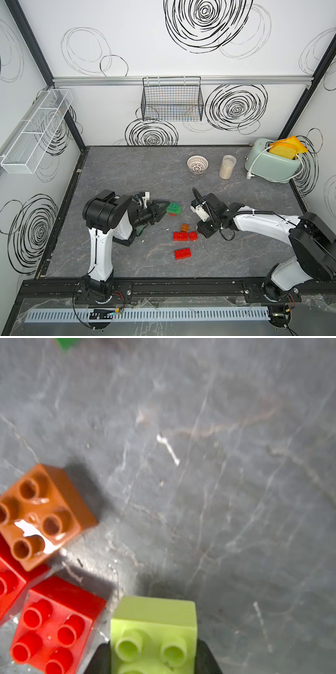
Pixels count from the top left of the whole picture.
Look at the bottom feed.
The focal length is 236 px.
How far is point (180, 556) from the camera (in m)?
0.112
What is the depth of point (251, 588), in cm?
10.9
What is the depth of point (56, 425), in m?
0.113
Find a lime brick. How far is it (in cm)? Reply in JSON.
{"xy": [154, 619], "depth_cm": 8.5}
